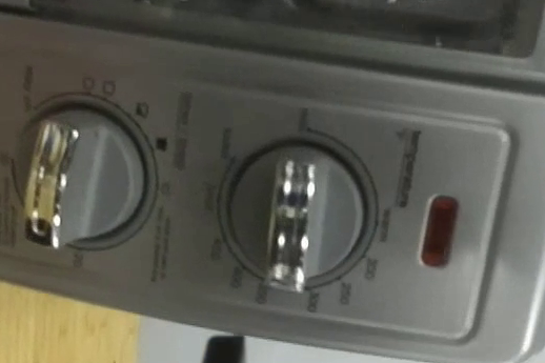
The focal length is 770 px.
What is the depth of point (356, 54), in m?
0.21
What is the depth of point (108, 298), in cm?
23.3
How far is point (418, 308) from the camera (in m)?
0.23
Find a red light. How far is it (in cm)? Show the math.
Pixel: (441, 219)
Edges: (432, 267), (445, 196)
Span in the image = sqrt((445 - 432)^2 + (267 - 196)^2) = 72 px
True span: about 2.0 cm
Depth = focal length * true span / span in the image = 770 * 2.0 / 72 = 21.4 cm
